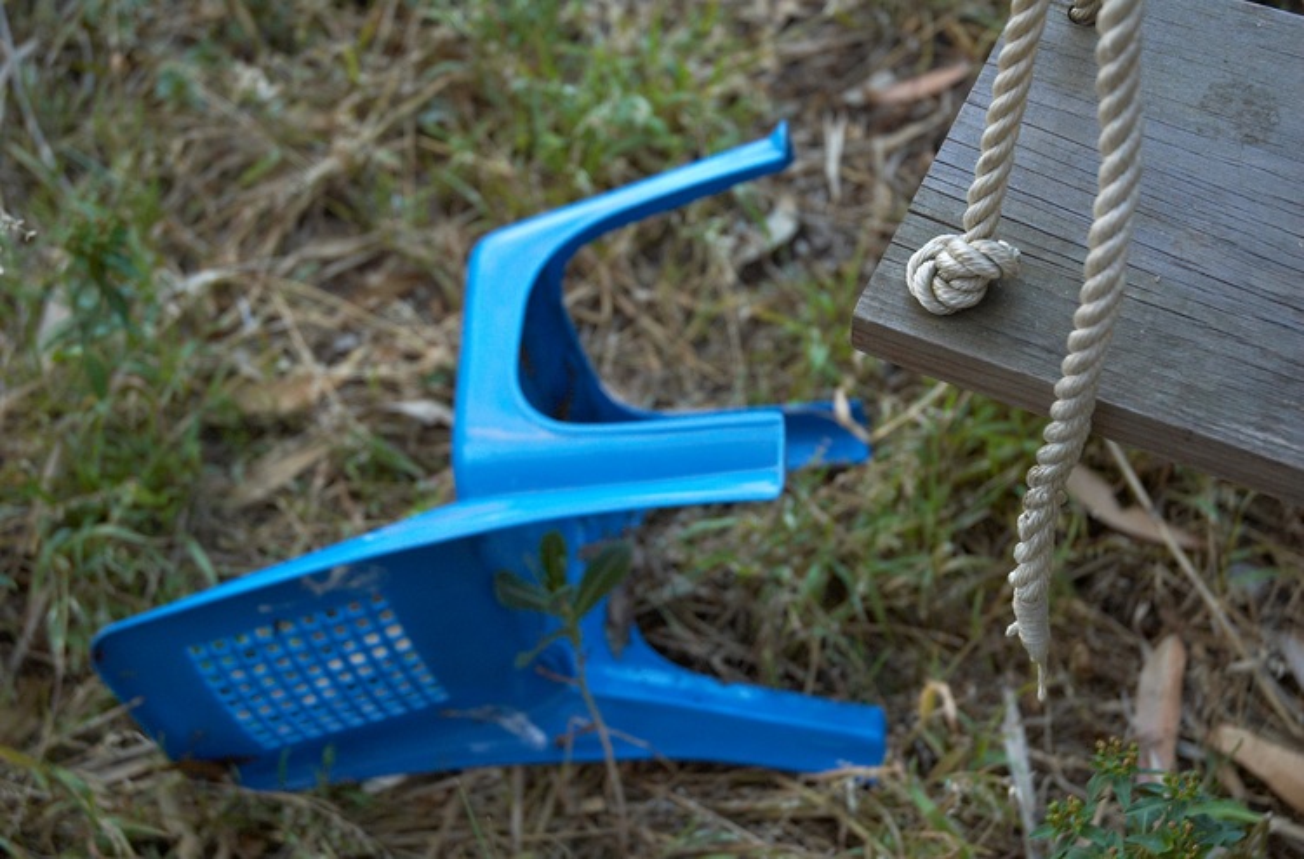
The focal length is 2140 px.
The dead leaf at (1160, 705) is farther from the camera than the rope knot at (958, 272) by twelve inches.
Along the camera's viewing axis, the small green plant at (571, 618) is forty-six inches out.
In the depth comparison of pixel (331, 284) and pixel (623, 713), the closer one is pixel (623, 713).
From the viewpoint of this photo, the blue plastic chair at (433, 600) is forty-eight inches away.
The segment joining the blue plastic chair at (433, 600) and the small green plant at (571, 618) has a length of three inches.
